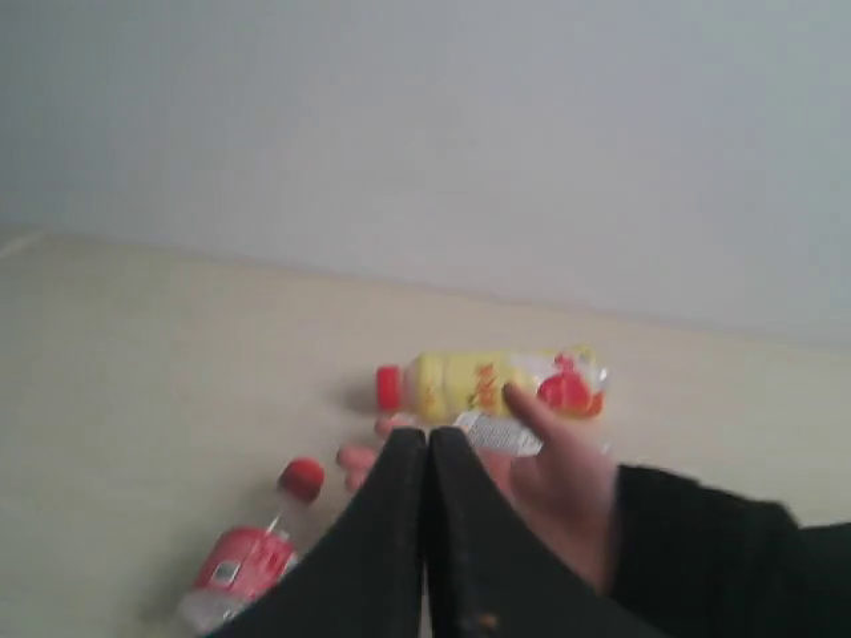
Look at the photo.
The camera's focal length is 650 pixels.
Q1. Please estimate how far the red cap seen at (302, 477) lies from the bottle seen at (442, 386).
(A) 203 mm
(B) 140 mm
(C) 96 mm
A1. B

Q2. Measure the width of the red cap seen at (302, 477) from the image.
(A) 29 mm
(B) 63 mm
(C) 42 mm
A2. A

